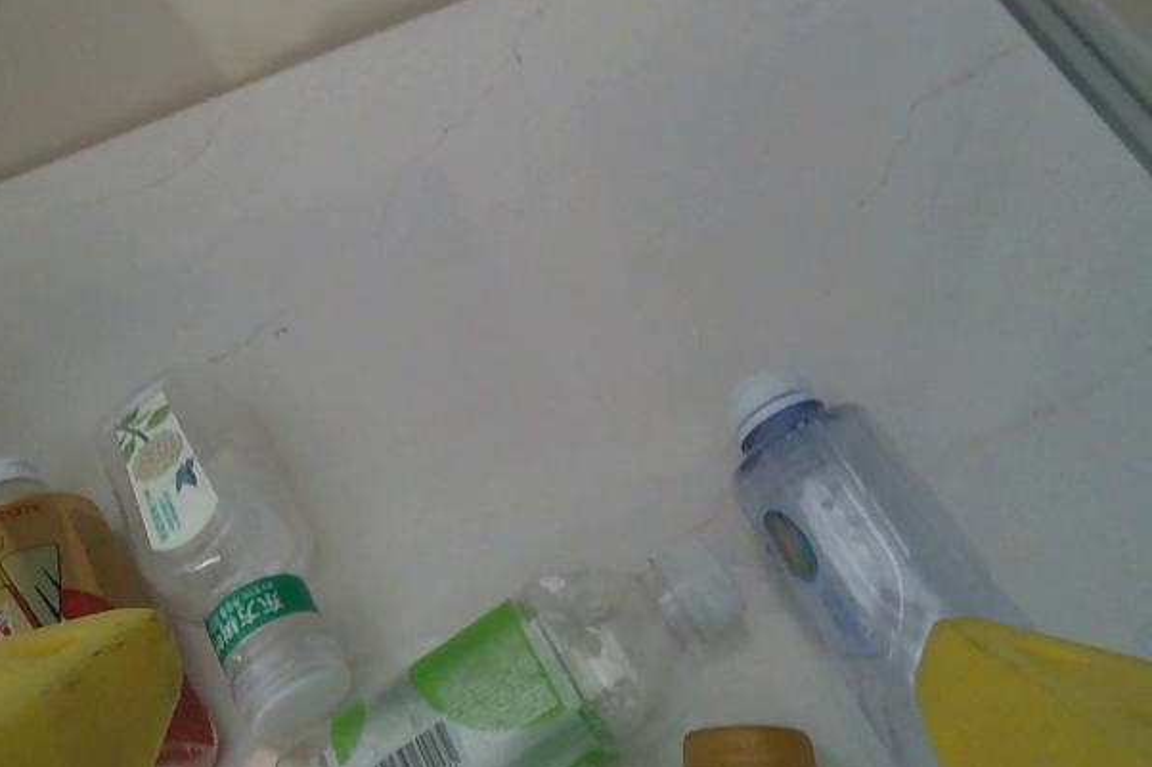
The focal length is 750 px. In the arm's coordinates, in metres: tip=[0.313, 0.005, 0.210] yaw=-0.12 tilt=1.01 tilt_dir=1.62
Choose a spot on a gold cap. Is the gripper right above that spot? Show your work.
Gold cap: at (751, 758)
Spot straight below the gripper: (682, 743)
Error right in the image ≈ 0.020 m
Error up in the image ≈ -0.006 m
Image right, in the arm's axes = (cos(yaw), sin(yaw)) = (cos(-0.12), sin(-0.12)) = (0.993, -0.120)
Image up, in the arm's axes = (-sin(yaw), cos(yaw)) = (0.120, 0.993)
Move = error right * image right + error up * image up = 0.020 * (0.993, -0.120) + (-0.006) * (0.120, 0.993) = (0.019, -0.008) m
Target = tip + move = (0.313, 0.005) + (0.019, -0.008) = (0.332, -0.003) m
Length of the move = sqrt(0.019^2 + (-0.008)^2) = 0.021 m
Lined up (within 0.02 m)? 0.021 >= 0.02, so no
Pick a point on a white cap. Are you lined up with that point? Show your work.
White cap: at (766, 391)
Spot straight below the gripper: (682, 743)
Error right in the image ≈ 0.041 m
Error up in the image ≈ 0.112 m
Image right, in the arm's axes = (cos(yaw), sin(yaw)) = (cos(-0.12), sin(-0.12)) = (0.993, -0.120)
Image up, in the arm's axes = (-sin(yaw), cos(yaw)) = (0.120, 0.993)
Move = error right * image right + error up * image up = 0.041 * (0.993, -0.120) + 0.112 * (0.120, 0.993) = (0.054, 0.106) m
Target = tip + move = (0.313, 0.005) + (0.054, 0.106) = (0.367, 0.111) m
Length of the move = sqrt(0.054^2 + 0.106^2) = 0.119 m
Lined up (within 0.02 m)? 0.119 >= 0.02, so no
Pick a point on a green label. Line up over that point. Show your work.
Green label: at (268, 599)
Spot straight below the gripper: (682, 743)
Error right in the image ≈ -0.148 m
Error up in the image ≈ 0.050 m
Image right, in the arm's axes = (cos(yaw), sin(yaw)) = (cos(-0.12), sin(-0.12)) = (0.993, -0.120)
Image up, in the arm's axes = (-sin(yaw), cos(yaw)) = (0.120, 0.993)
Move = error right * image right + error up * image up = -0.148 * (0.993, -0.120) + 0.050 * (0.120, 0.993) = (-0.141, 0.067) m
Target = tip + move = (0.313, 0.005) + (-0.141, 0.067) = (0.172, 0.072) m
Length of the move = sqrt((-0.141)^2 + 0.067^2) = 0.156 m
Already lined up (within 0.02 m)? 0.156 >= 0.02, so no
